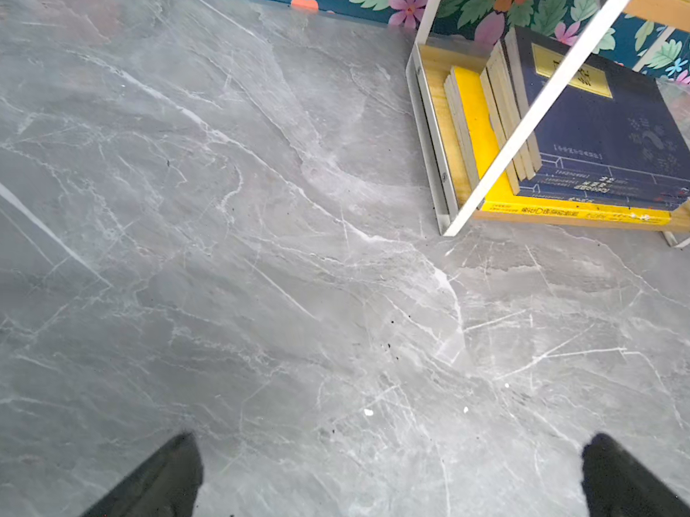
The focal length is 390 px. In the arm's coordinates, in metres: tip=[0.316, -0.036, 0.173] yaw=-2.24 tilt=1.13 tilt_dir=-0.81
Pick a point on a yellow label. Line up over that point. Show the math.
Yellow label: pixel (590, 79)
Going straight down, the gripper lands at: (314, 504)
Error right in the image ≈ 0.203 m
Error up in the image ≈ 0.307 m
Image right, in the arm's axes = (cos(yaw), sin(yaw)) = (cos(-2.24), sin(-2.24)) = (-0.620, -0.784)
Image up, in the arm's axes = (-sin(yaw), cos(yaw)) = (0.784, -0.620)
Move = error right * image right + error up * image up = 0.203 * (-0.620, -0.784) + 0.307 * (0.784, -0.620) = (0.115, -0.349) m
New position = tip + move = (0.316, -0.036) + (0.115, -0.349) = (0.431, -0.385) m
Length of the move = sqrt(0.115^2 + (-0.349)^2) = 0.367 m
Lined up before moving (within 0.02 m)? 0.367 >= 0.02, so no
